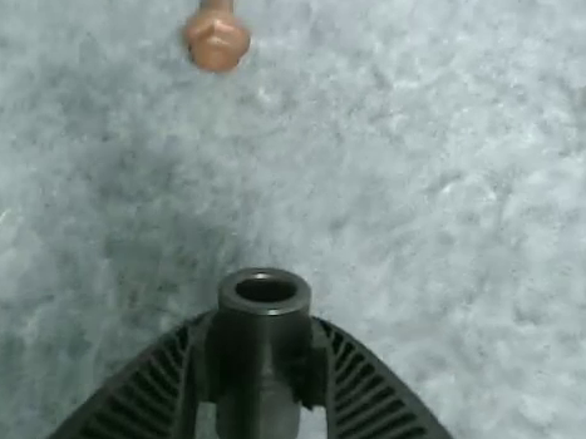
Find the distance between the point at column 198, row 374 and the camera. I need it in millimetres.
104

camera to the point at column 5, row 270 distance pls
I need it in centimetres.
15

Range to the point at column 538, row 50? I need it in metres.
0.20

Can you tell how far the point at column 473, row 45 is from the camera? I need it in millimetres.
198

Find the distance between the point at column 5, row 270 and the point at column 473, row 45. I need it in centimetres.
16

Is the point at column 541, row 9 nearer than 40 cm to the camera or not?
Yes.

